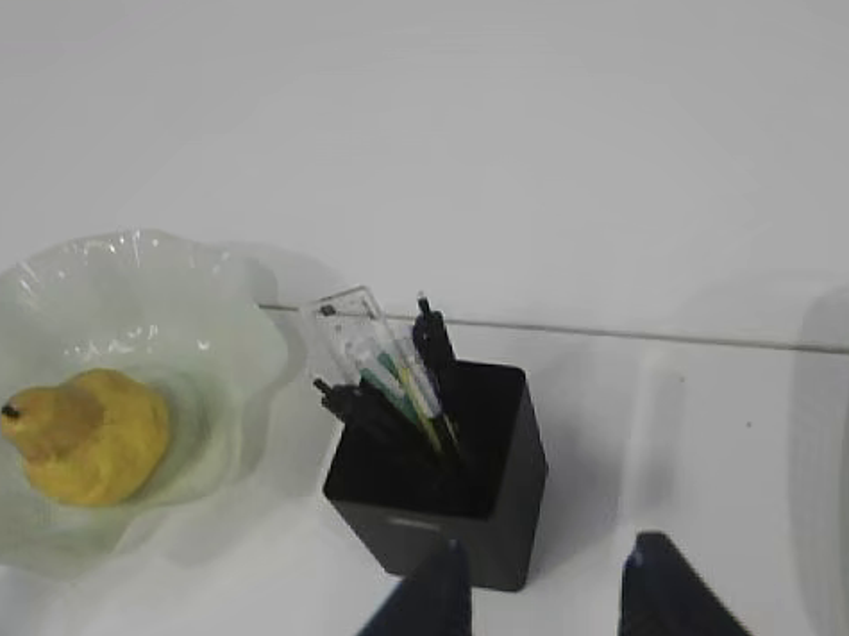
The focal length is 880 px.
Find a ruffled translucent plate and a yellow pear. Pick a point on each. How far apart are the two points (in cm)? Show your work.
Ruffled translucent plate: pixel (149, 304), depth ≈ 53.6 cm
Yellow pear: pixel (90, 436), depth ≈ 44.8 cm
Difference in the image plane ≈ 7.5 cm
Depth difference = 53.6 − 44.8 = 8.8 cm
Distance = √(difference in the image plane² + depth difference²) = √(7.5² + 8.8²) = 11.6 cm
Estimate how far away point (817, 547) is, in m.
0.43
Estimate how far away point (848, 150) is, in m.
0.56
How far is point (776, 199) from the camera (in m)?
0.55
